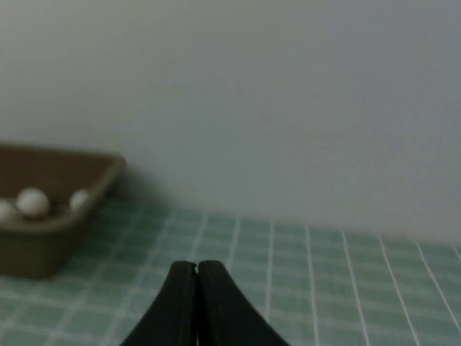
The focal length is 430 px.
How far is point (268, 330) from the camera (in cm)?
8.1
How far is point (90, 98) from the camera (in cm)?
60.6
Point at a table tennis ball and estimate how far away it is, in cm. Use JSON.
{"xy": [31, 201], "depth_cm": 58.2}
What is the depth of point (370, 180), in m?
0.576
